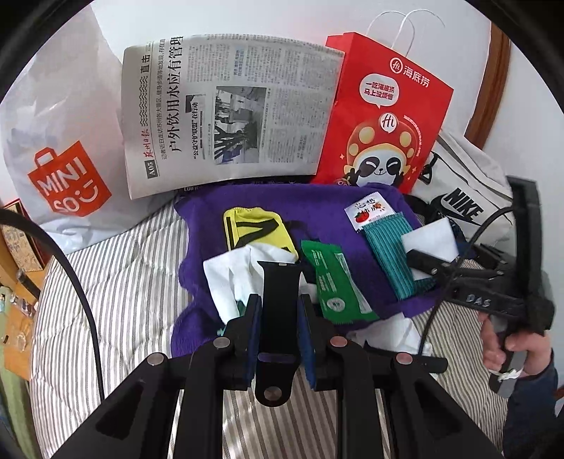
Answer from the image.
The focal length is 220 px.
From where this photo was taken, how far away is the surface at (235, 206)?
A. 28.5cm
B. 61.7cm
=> A. 28.5cm
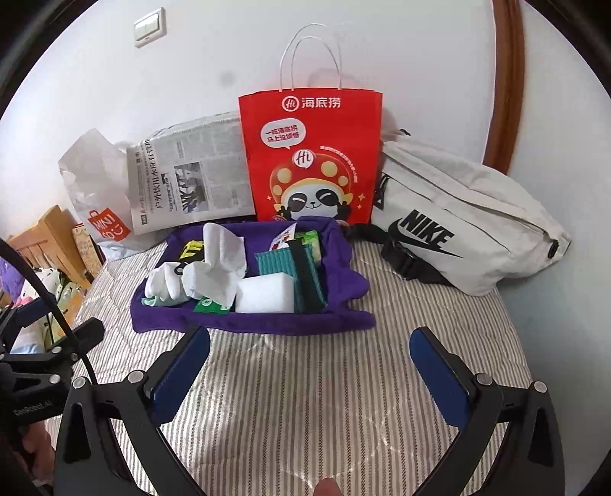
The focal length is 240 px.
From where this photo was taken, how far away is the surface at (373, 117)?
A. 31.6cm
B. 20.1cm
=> A. 31.6cm
